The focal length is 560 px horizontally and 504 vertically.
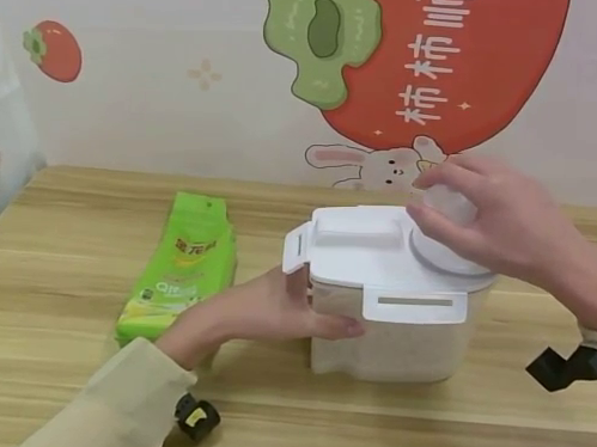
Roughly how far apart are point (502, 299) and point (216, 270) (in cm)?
31.4

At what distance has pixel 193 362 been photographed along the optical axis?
1.575ft

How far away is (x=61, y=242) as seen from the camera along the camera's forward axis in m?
0.695

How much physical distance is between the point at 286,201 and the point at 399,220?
325 millimetres

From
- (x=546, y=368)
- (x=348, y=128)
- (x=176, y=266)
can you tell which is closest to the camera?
(x=546, y=368)

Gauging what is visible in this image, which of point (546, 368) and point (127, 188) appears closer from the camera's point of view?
point (546, 368)

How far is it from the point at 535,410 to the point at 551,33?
16.79 inches

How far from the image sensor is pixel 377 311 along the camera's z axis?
1.460 ft

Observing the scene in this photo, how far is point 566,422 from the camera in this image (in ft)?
1.721

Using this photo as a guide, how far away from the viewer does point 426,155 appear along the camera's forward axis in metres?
0.735

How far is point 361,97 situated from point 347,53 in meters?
0.071

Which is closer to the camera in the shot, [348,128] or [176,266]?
[176,266]

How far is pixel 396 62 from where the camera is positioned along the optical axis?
642 millimetres

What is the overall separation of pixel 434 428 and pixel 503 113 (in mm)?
402

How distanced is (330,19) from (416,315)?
0.373 m

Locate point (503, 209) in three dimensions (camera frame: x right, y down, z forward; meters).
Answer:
(0.146, -0.011, 0.394)

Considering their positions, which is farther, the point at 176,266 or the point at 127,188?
the point at 127,188

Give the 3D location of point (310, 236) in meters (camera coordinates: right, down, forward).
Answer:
(0.011, 0.012, 0.483)

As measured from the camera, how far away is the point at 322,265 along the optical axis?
0.461 metres

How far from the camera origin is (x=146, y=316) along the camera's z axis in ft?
1.917

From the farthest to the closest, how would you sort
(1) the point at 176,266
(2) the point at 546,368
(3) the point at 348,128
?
1. (3) the point at 348,128
2. (1) the point at 176,266
3. (2) the point at 546,368

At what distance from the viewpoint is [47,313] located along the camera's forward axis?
62.5cm

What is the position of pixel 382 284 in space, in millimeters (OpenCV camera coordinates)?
(66, 53, 450)
